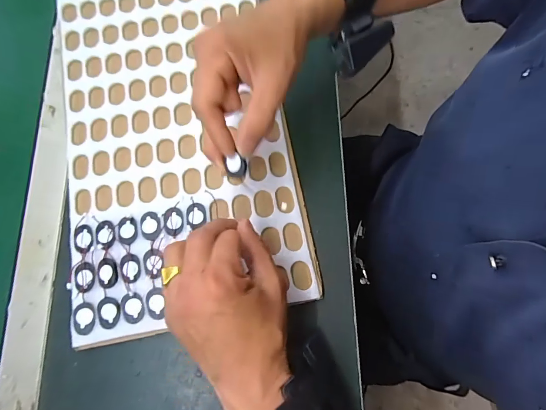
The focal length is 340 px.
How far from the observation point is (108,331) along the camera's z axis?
0.318 metres

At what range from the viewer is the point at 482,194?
221 mm

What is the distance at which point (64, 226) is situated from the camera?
0.357 meters

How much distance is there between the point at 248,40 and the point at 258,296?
188 millimetres

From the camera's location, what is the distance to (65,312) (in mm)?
334

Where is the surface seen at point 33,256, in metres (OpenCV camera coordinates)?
(-0.247, 0.053, 0.350)

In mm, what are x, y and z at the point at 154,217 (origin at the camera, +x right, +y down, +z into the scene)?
(-120, 13, 345)

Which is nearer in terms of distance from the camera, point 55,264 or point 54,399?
point 54,399

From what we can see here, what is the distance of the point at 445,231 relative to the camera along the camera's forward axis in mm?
258

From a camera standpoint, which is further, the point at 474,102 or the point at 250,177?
the point at 250,177

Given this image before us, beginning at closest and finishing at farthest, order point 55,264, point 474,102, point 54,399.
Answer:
point 474,102 < point 54,399 < point 55,264

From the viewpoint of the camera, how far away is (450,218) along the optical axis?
253mm

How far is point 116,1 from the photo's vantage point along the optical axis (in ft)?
1.343

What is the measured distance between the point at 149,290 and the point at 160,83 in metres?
0.229

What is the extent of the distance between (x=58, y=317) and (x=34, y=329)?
25mm

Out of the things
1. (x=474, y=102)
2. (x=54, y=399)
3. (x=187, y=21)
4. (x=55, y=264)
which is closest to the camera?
(x=474, y=102)

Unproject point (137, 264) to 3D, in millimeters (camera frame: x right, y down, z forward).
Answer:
(-133, 58, 333)

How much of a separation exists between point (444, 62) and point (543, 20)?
3.546ft

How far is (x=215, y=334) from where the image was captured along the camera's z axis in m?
0.234

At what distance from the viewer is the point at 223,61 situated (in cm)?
24.8

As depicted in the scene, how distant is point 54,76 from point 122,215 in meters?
0.197

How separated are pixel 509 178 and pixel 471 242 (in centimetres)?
4.8

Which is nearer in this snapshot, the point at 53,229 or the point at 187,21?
the point at 53,229
